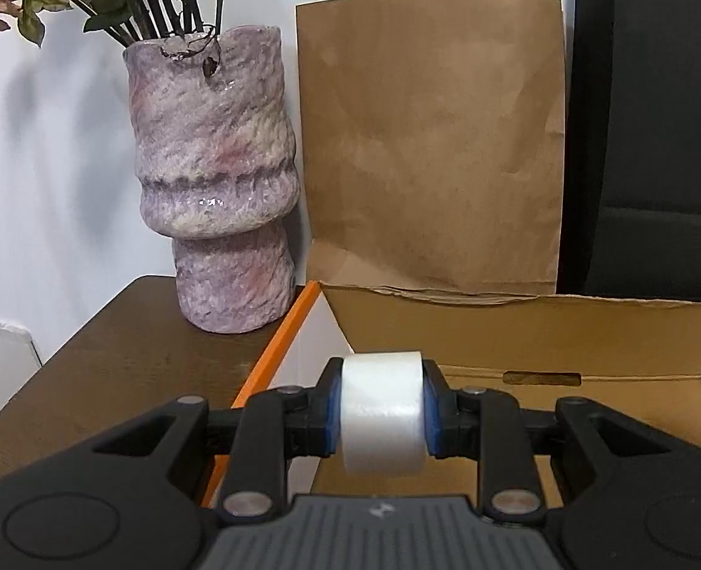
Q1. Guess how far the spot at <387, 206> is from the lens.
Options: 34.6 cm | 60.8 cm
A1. 34.6 cm

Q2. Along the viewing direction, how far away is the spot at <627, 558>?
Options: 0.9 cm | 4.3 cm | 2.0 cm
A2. 4.3 cm

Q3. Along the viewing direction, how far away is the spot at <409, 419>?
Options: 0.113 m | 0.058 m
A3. 0.113 m

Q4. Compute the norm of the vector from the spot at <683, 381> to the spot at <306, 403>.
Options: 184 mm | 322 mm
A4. 322 mm

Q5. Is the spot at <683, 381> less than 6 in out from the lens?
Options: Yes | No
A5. No

